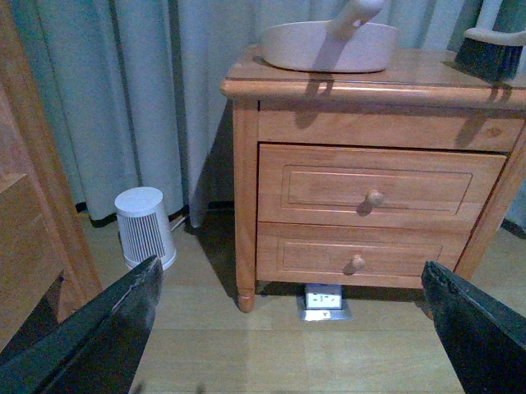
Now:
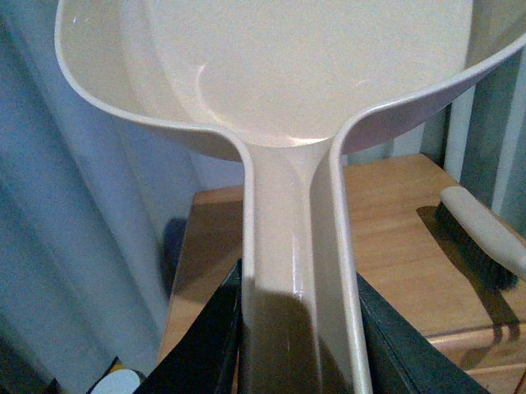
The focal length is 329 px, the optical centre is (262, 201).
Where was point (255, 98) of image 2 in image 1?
out of view
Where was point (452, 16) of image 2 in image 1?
out of view
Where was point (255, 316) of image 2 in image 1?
moved
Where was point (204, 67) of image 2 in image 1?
out of view
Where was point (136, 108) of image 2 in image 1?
out of view
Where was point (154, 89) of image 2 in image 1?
out of view
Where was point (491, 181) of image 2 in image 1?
hidden
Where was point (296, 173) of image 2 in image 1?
out of view
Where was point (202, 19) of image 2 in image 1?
out of view
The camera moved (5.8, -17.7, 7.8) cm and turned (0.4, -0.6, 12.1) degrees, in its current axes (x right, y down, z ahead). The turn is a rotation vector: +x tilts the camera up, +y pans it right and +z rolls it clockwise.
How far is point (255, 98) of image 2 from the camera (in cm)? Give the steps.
Same point in image 1: out of view, so can't triangulate
Depth by eye: about 17.9 cm
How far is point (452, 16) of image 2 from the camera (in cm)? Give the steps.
Same point in image 1: out of view, so can't triangulate
Depth by eye: about 16.1 cm
